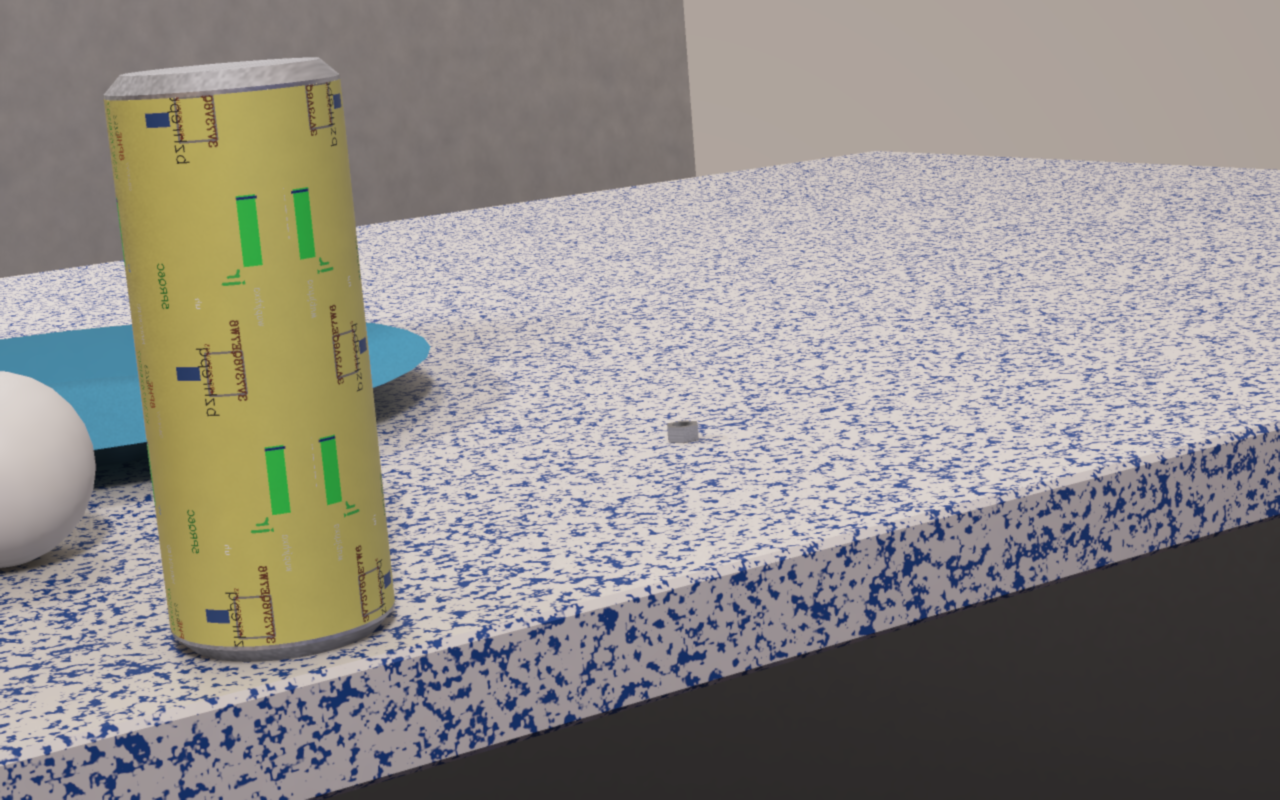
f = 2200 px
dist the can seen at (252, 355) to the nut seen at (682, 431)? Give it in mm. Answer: roughly 229mm
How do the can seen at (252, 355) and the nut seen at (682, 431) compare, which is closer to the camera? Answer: the can
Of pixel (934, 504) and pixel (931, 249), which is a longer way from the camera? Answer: pixel (931, 249)
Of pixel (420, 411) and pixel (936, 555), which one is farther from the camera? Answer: pixel (420, 411)
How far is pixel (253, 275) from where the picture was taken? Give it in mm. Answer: roughly 482mm
